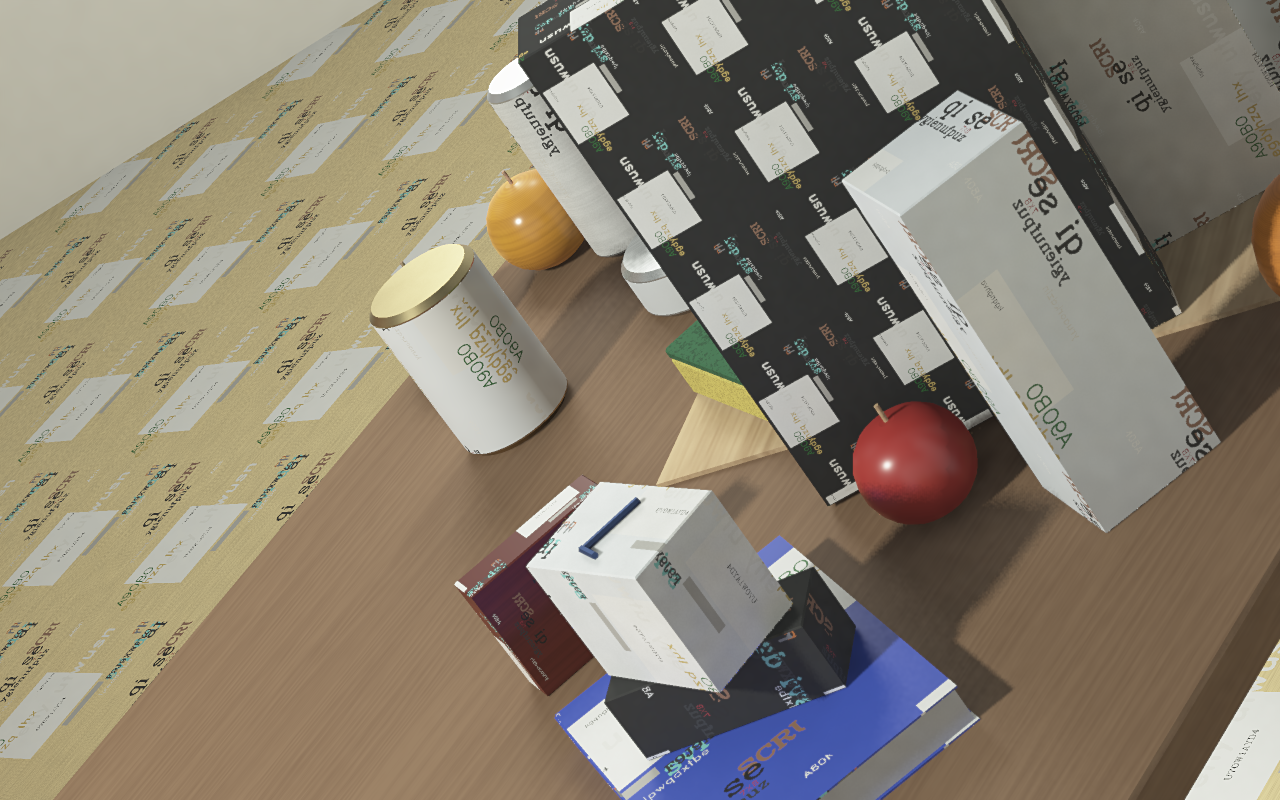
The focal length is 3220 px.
From the viewpoint of this photo, the can located at [468, 349] is 1.87m away.
The spot at pixel [594, 50] and the box located at [662, 586] are 0.27m apart.
The box located at [662, 586] sits 1.42m from the camera.
The z-distance from the camera to the spot at pixel [734, 442] is 1.75m.
